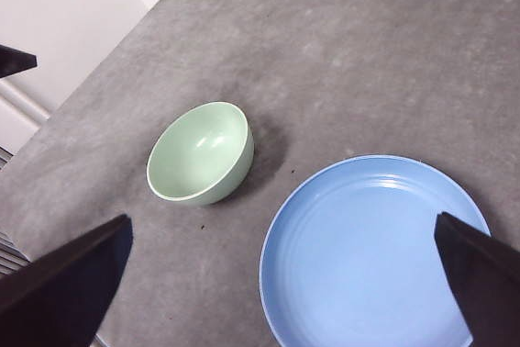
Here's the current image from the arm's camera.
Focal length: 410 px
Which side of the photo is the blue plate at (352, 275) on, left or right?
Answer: right
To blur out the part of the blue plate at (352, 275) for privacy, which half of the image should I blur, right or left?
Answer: right
